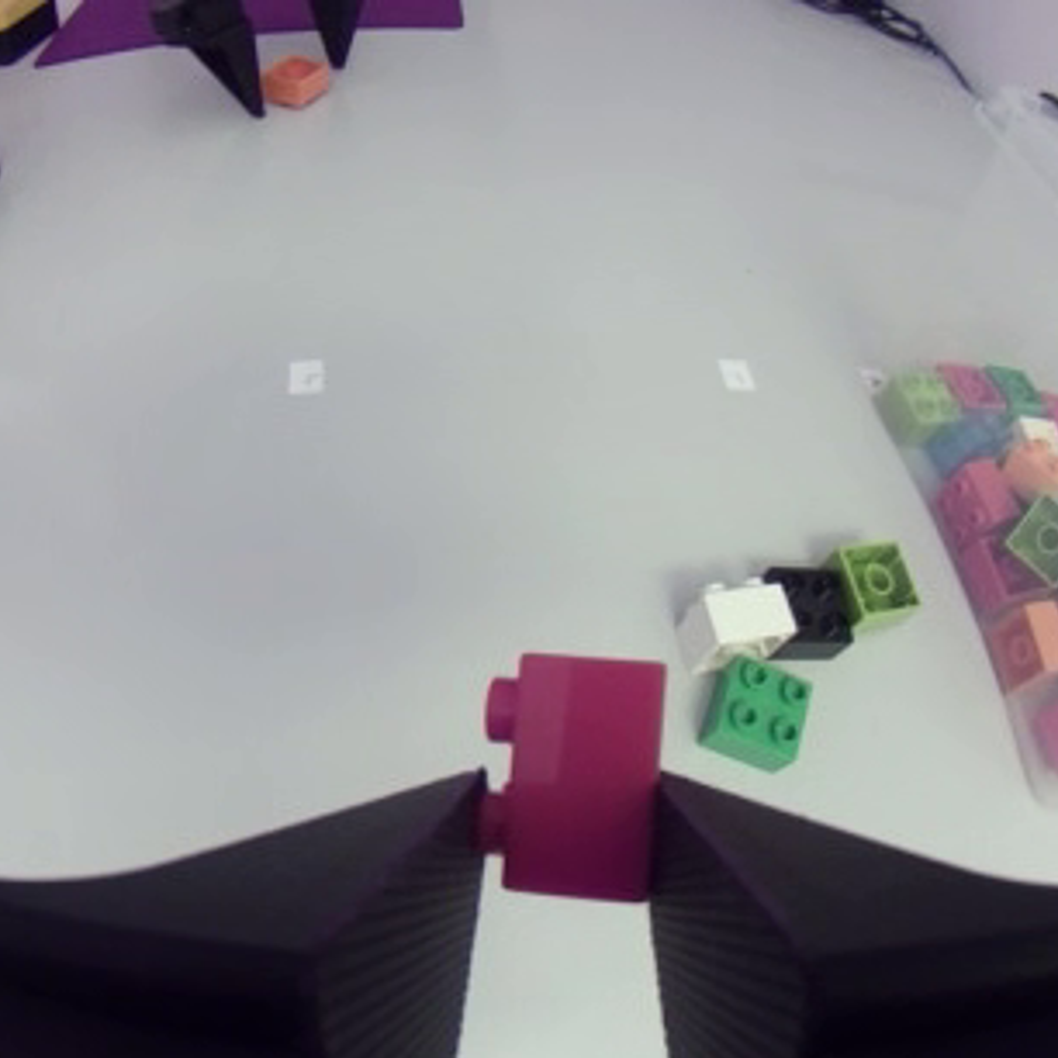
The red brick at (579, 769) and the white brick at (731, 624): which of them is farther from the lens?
The white brick
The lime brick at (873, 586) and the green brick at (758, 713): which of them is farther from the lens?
The lime brick
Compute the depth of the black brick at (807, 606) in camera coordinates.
About 29.1 cm
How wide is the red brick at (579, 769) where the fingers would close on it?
About 2.0 cm
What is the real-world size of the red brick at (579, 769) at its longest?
About 3.2 cm
